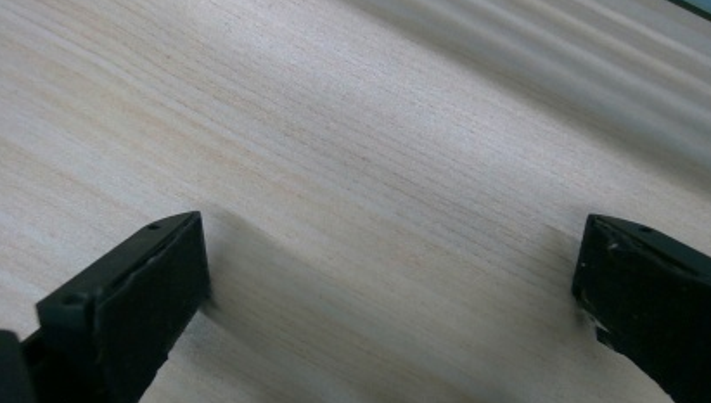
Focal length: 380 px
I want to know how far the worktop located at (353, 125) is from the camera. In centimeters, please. 10.2
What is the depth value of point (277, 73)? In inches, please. 4.1
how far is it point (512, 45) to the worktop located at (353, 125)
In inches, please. 2.0
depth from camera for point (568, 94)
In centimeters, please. 10.3
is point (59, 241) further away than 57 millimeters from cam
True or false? True
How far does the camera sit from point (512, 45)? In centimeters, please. 10.5
